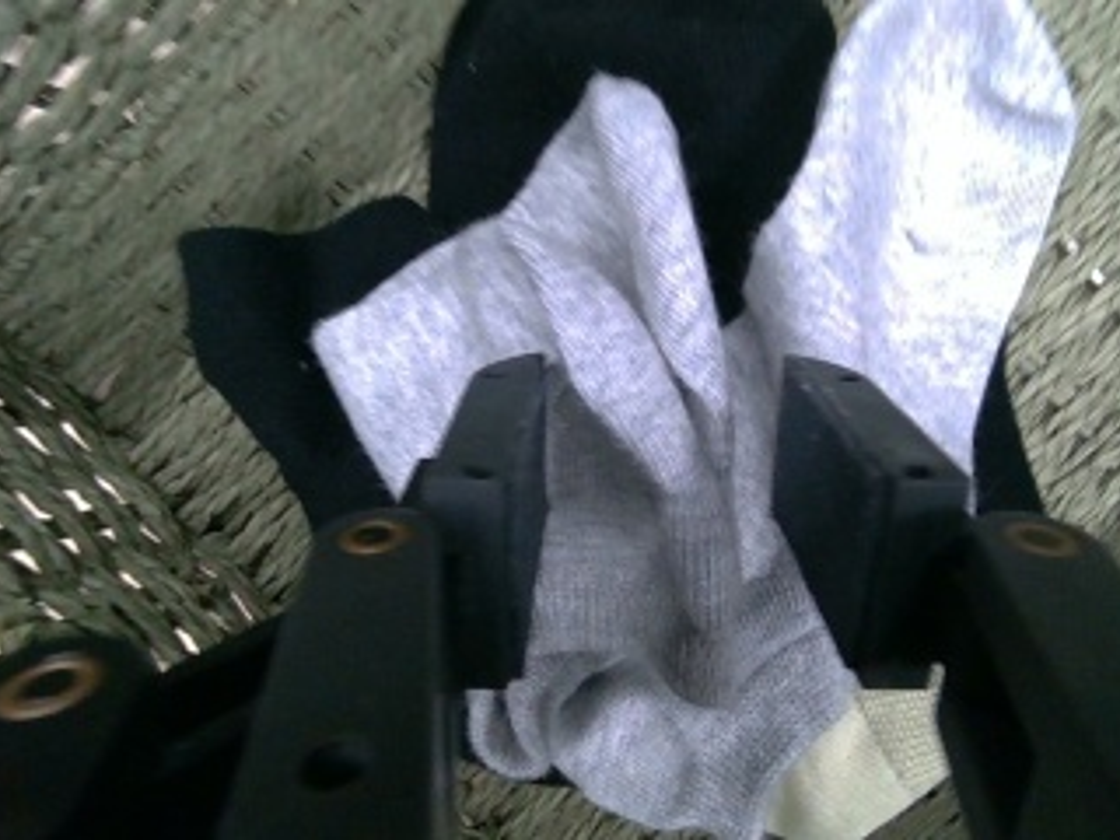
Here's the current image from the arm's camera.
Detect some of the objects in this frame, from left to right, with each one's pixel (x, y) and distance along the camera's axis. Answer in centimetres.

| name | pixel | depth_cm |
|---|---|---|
| black sock | [257, 299] | 13.0 |
| black sock | [740, 82] | 12.6 |
| black sock | [1006, 481] | 14.9 |

